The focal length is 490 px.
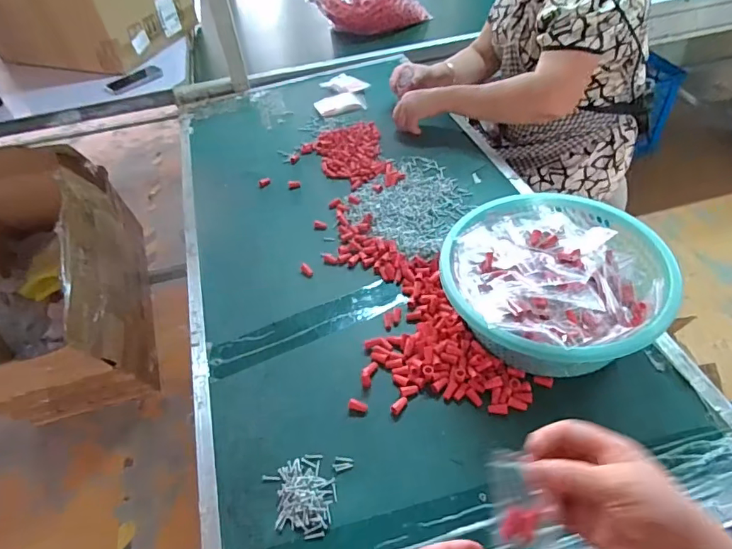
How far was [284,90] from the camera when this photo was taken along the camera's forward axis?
1.236 metres

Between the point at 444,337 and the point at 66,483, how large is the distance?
137.7 cm

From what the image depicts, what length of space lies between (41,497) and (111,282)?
0.681m

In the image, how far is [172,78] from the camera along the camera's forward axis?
54.65 inches

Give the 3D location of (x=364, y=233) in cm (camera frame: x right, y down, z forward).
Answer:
(-0.2, -6.9, 81.7)

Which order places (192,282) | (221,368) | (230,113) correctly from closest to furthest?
1. (221,368)
2. (192,282)
3. (230,113)

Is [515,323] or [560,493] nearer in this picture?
[560,493]

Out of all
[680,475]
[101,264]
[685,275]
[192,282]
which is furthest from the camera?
[685,275]

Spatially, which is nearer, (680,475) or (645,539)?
(645,539)

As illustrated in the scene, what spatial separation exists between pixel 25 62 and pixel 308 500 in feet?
5.545

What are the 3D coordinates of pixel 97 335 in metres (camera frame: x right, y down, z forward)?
(-0.650, 0.147, 1.189)

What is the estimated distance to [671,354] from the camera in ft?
2.012

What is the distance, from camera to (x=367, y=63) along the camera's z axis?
126.4 centimetres

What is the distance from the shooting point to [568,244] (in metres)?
0.649

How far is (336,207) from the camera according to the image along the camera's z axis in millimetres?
884

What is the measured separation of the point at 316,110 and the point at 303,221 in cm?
38.8

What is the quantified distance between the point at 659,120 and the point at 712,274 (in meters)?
0.812

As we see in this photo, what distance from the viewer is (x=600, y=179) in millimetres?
1085

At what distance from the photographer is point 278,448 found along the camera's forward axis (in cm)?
58.0

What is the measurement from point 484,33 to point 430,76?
0.827ft

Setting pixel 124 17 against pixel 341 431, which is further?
pixel 124 17

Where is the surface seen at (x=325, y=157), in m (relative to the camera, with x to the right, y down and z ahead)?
(-0.081, -0.235, 0.989)

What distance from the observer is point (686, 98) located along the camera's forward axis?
2.254m
